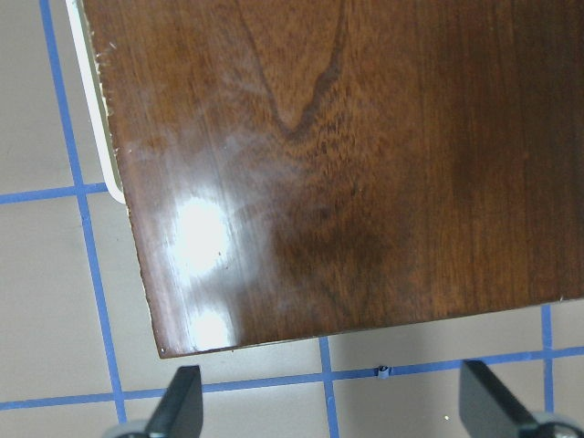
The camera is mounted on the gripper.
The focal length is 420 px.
(1) what is distance of the spot at (472,406) to the camera
Solution: 135 millimeters
(2) I want to know how far the spot at (80,138) is from the camera.
Solution: 445 millimeters
(3) How far back from the lens is the spot at (81,36)?
Solution: 292 millimeters
